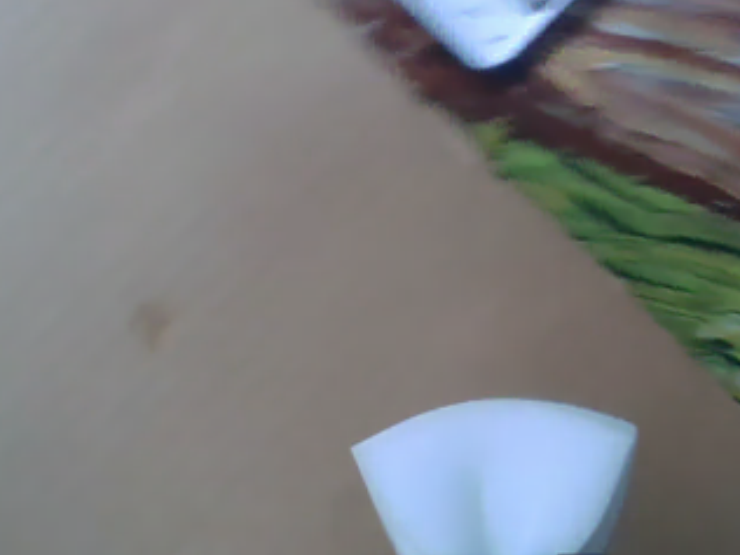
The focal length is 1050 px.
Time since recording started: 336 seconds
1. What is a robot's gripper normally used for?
A gripper is normally used to grasp and hold objects.
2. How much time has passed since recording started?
336 seconds have passed since recording started.
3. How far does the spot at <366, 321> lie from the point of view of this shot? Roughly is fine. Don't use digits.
thirteen inches
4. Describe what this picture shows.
A blurry close view shows a plain tan surface with a small brown mark, a white gripper tip at the bottom, and a green, dark red and brown patterned area with part of a white object at the upper right.
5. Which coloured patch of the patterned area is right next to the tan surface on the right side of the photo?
The green patch
